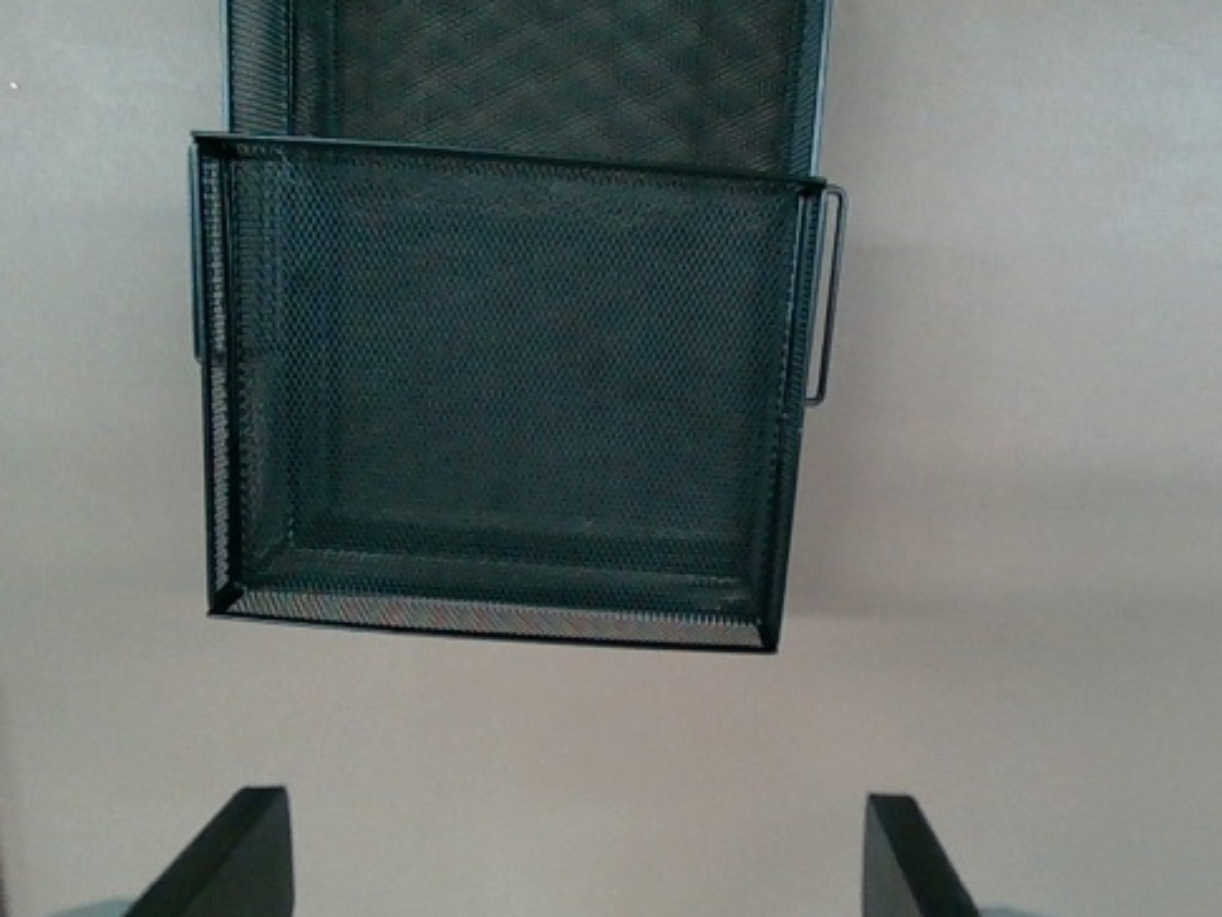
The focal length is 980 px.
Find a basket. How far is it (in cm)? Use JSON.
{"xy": [512, 212], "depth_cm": 52.0}
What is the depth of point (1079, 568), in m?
0.568
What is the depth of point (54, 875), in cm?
60.9
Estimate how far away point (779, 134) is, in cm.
51.5
